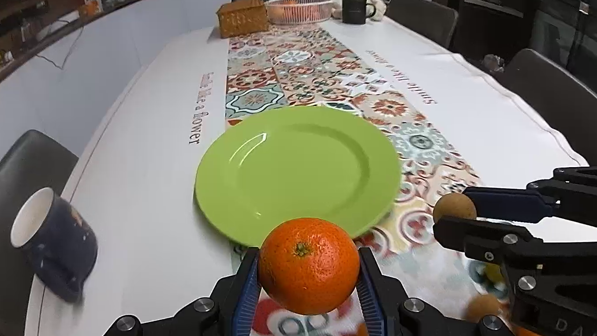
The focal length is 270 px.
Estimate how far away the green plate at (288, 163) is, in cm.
28.4
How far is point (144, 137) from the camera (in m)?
0.382
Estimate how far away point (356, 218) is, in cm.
23.7
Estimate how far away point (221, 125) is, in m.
0.384
